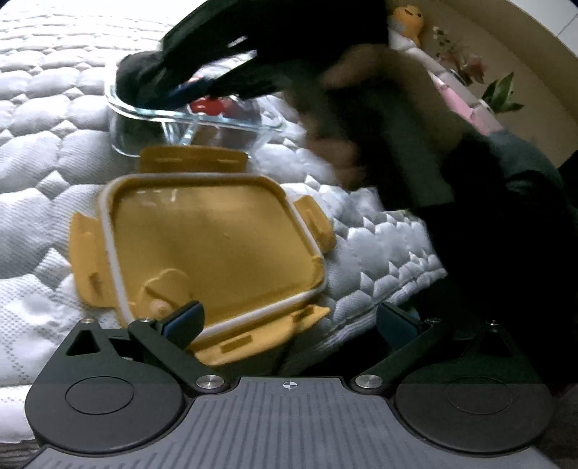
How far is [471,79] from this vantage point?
878 mm

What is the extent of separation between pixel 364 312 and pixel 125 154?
0.274 metres

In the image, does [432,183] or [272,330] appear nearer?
[432,183]

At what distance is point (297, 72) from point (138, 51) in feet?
1.141

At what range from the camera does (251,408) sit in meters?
0.051

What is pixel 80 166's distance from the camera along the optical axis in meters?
0.161

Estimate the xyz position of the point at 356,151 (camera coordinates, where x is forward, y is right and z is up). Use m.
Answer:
(0.128, 0.034, 0.044)

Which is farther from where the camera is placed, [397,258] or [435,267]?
[435,267]

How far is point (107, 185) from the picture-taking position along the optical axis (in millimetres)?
166

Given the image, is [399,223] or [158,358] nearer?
[158,358]

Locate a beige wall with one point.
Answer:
(534, 61)

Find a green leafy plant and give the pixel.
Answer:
[502, 94]

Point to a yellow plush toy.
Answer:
[408, 18]

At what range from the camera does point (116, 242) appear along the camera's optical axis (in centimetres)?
15.3

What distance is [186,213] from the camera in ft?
0.653

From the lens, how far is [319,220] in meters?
0.272

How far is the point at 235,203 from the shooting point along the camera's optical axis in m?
0.235

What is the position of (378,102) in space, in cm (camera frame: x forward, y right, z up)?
(11.6, 4.4, 6.7)

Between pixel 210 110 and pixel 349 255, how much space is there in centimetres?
21.1

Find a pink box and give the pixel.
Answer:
(476, 112)

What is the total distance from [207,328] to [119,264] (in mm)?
69
